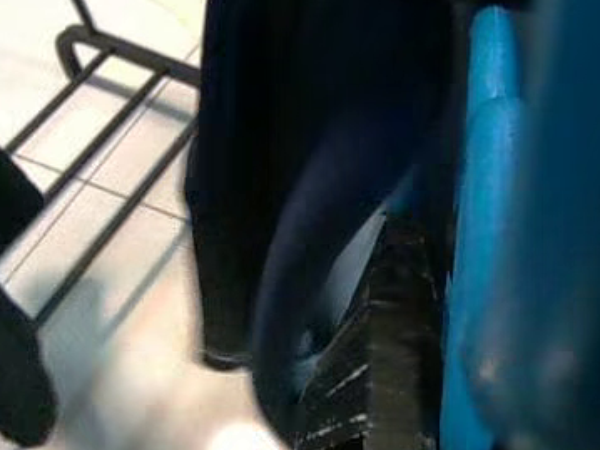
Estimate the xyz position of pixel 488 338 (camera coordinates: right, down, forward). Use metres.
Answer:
(0.018, 0.011, 0.065)

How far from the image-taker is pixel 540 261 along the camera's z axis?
0.062 meters

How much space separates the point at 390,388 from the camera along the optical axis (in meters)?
0.068

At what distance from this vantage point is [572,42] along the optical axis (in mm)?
58

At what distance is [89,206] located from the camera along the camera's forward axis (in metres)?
0.971

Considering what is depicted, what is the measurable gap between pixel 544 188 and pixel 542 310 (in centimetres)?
1.1

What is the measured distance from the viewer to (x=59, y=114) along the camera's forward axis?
1057 mm

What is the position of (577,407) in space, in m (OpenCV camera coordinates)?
(0.025, 0.016, 0.061)

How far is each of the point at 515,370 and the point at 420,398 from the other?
1.0cm

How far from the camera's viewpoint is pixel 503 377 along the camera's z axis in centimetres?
6.4

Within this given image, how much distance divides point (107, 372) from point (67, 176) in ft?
0.825

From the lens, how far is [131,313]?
2.866 feet

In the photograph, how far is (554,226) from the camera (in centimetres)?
6.2

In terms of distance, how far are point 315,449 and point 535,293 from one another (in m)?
0.027

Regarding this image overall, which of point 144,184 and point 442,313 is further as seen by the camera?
point 144,184

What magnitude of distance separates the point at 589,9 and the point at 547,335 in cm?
3.0

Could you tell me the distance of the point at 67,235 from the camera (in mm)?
952

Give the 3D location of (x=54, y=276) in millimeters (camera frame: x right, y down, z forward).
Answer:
(-319, 65, 924)
